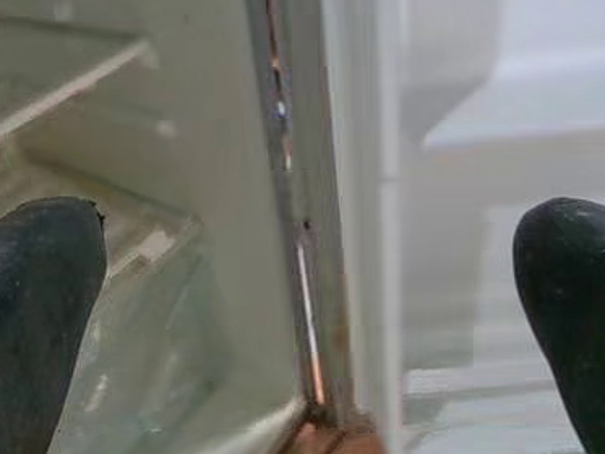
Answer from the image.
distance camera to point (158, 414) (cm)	67.3
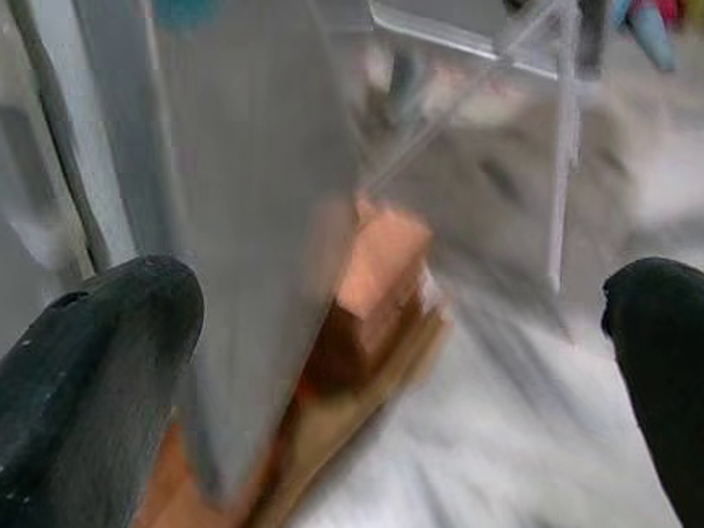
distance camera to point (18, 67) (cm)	33.4
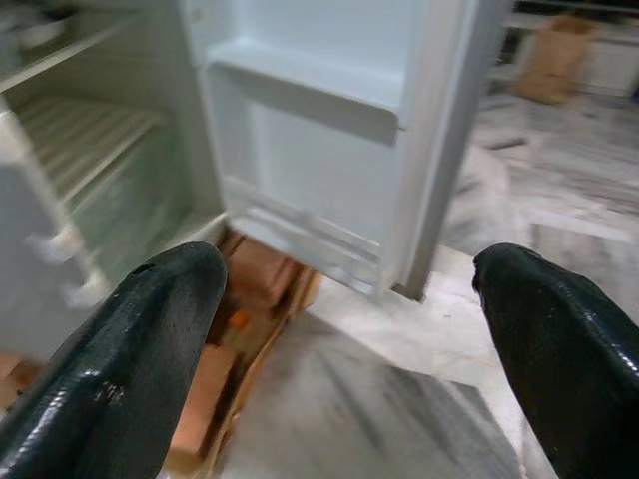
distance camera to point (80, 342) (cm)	6.1
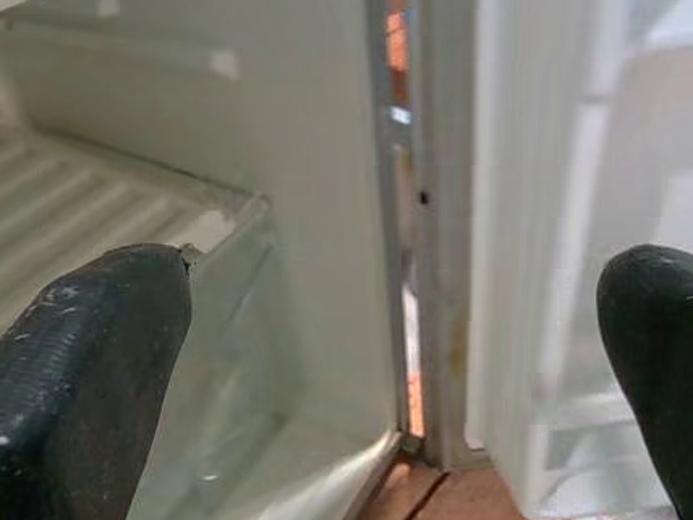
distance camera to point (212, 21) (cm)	37.9
